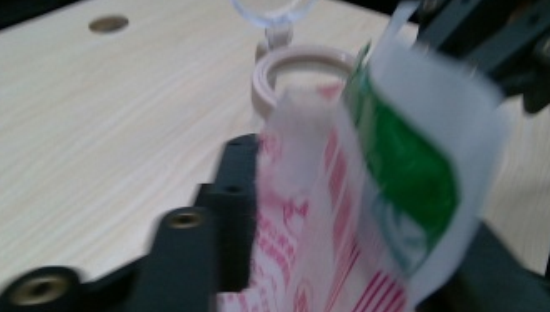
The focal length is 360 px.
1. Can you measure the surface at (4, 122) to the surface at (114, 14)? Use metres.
About 0.228 metres apart.
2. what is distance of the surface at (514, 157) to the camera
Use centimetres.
Approximately 31.6 centimetres.
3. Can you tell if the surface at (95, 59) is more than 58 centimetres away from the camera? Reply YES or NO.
NO
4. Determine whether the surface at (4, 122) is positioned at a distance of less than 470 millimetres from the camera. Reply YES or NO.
YES
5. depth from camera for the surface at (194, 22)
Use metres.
0.477 metres, roughly.
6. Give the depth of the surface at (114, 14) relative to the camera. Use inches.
That's 19.3 inches.
